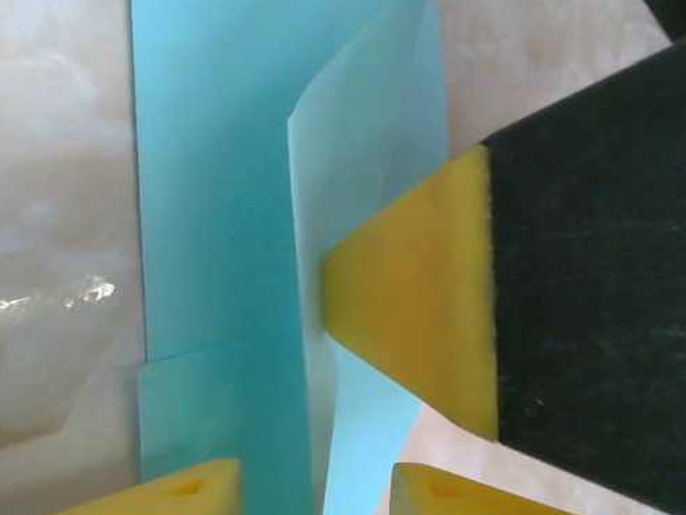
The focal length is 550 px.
> Please verify whether the lens is less than 10 cm from pixel <483, 118>.
nope
> Kindly provide the distance between pixel <423, 504> and pixel <163, 327>.
Around 5.5 cm, point to point.
> depth from camera for pixel <13, 416>
8.0 cm, roughly.
> Depth of pixel <97, 396> from the viewer?
I'd say 8.9 cm.
> pixel <423, 504> or pixel <163, 327> nearer to camera
That would be pixel <423, 504>.
> depth of pixel <77, 152>
It's roughly 9.1 cm from the lens.
> Work out how far pixel <77, 152> is from pixel <105, 36>.
2.2 cm
> Tell me the distance from the camera to pixel <105, 36>.
Pixel <105, 36> sits about 9.7 cm away.
